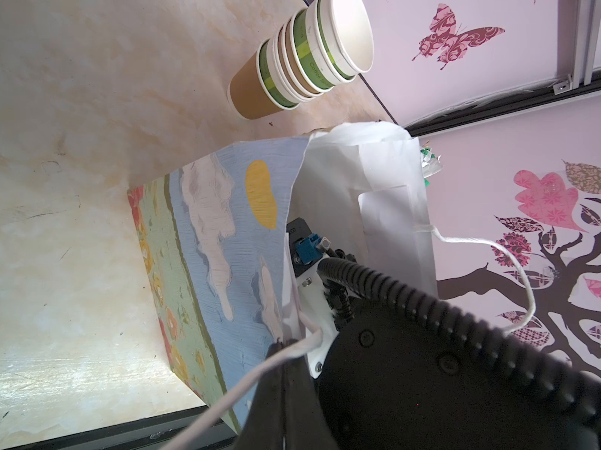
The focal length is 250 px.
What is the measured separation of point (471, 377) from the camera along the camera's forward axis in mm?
77

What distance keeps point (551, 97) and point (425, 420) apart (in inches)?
38.09

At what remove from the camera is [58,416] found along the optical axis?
0.739 feet

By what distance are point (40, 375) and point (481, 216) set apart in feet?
3.098

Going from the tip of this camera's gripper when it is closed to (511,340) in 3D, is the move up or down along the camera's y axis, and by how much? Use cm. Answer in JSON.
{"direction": "up", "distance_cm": 1.7}

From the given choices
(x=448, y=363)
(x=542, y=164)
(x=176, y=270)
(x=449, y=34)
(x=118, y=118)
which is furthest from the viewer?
(x=542, y=164)

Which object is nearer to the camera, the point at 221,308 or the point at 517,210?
the point at 221,308

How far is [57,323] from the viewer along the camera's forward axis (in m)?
0.225

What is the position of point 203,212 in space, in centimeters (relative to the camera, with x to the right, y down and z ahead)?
(-5.5, -0.7, 13.8)

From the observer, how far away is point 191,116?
1.068 feet

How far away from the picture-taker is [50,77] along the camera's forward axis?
0.220m

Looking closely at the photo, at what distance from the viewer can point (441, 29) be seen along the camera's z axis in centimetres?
61.8

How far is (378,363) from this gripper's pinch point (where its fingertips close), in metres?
0.035

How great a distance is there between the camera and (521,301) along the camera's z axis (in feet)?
2.213

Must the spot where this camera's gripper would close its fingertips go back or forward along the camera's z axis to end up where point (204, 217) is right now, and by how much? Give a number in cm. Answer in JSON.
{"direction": "forward", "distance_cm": 4.3}

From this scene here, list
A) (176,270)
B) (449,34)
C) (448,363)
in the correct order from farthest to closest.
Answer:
(449,34)
(176,270)
(448,363)

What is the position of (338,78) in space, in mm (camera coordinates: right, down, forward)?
(41, -152, 278)

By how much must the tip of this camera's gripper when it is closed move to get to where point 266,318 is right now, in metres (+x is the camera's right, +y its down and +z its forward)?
(-0.006, -0.011, 0.010)

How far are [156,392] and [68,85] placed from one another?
32.6 centimetres

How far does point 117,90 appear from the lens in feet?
0.858

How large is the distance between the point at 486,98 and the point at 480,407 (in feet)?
3.212

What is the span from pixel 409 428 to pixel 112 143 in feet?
1.082

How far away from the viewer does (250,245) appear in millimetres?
109

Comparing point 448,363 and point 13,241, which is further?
point 13,241

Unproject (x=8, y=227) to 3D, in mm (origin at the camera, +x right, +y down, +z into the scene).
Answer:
(-255, 3, 200)

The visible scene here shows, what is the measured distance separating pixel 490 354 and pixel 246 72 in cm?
35.8

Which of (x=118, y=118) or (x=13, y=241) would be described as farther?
(x=118, y=118)
